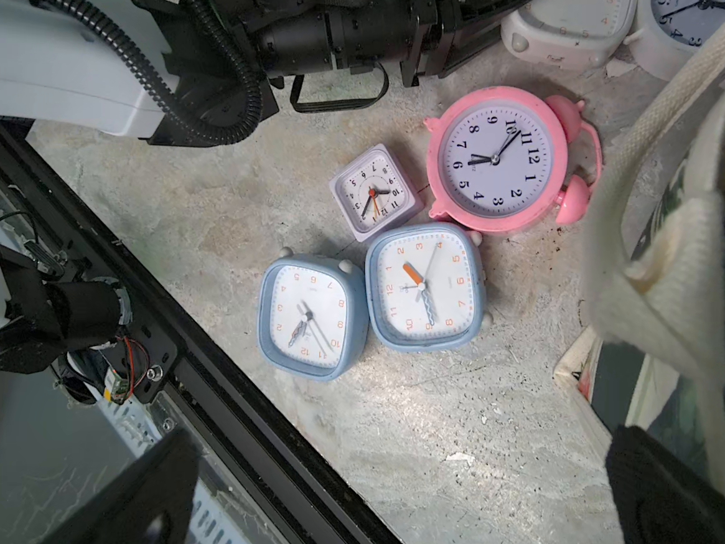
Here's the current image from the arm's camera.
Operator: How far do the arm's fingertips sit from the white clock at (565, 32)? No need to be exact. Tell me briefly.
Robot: approx 299 mm
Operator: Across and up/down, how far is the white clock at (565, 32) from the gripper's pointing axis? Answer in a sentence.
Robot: It's 121 mm to the right and 61 mm up in the gripper's frame.
